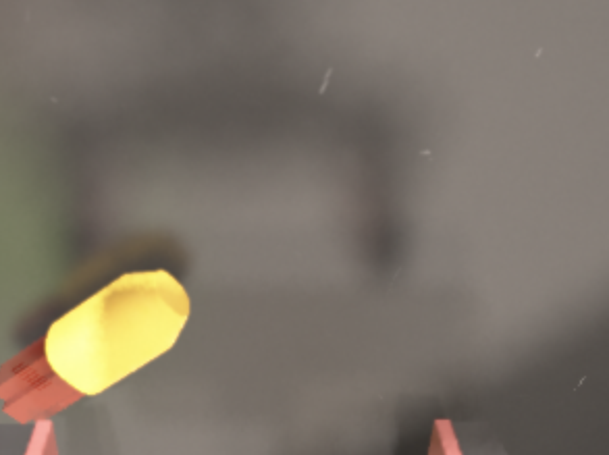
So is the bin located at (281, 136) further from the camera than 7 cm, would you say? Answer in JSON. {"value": true}
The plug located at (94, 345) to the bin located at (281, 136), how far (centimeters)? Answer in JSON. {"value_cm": 4.8}
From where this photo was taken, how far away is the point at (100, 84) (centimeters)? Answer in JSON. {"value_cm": 10.5}
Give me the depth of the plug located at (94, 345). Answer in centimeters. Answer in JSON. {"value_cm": 11.8}
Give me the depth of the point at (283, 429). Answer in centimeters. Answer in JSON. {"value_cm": 15.3}
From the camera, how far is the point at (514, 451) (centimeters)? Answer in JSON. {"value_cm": 16.5}
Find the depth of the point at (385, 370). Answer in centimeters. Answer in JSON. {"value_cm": 14.6}
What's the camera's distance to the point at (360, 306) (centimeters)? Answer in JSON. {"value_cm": 13.6}
